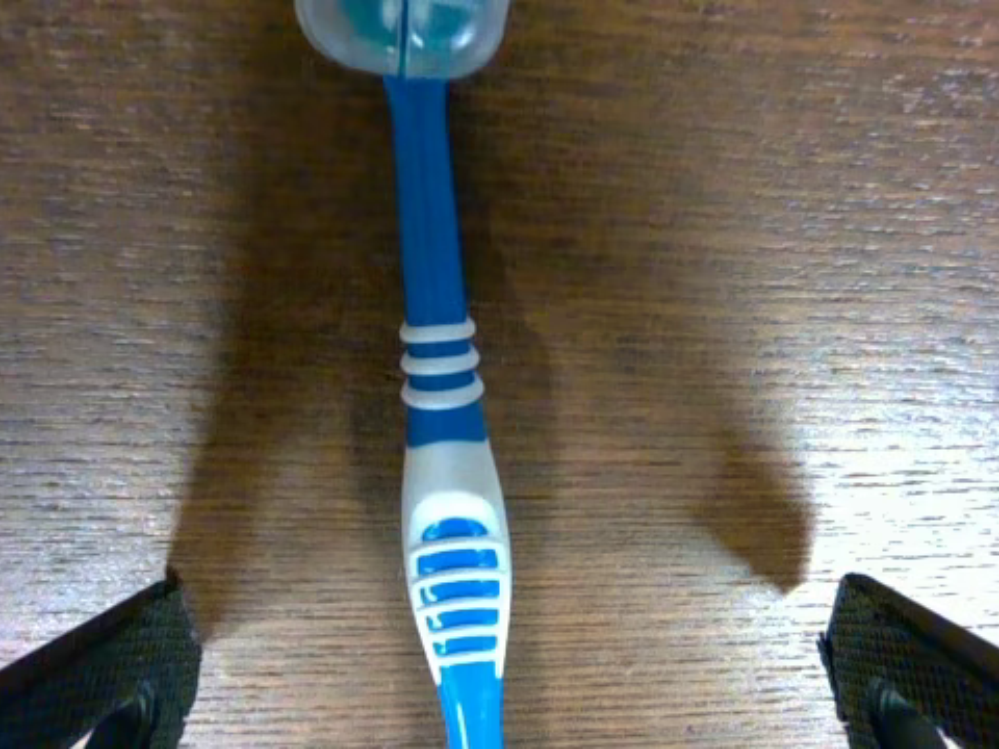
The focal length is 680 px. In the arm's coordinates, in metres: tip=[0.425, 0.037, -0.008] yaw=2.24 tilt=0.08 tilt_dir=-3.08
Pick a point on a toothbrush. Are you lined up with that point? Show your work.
Toothbrush: pixel (413, 40)
Spot straight below the gripper: (510, 614)
Offset right in the picture ~ -0.010 m
Offset up in the picture ~ 0.071 m
Picture right, in the arm's axes = (cos(yaw), sin(yaw)) = (cos(2.24), sin(2.24)) = (-0.620, 0.784)
Picture up, in the arm's axes = (-sin(yaw), cos(yaw)) = (-0.784, -0.620)
Move = offset right * picture right + offset up * picture up = -0.010 * (-0.620, 0.784) + 0.071 * (-0.784, -0.620) = (-0.049, -0.052) m
Target = tip + move = (0.425, 0.037) + (-0.049, -0.052) = (0.376, -0.015) m
Length of the move = sqrt((-0.049)**2 + (-0.052)**2) = 0.071 m
Lined up (within 0.02 m)? 0.071 >= 0.02, so no
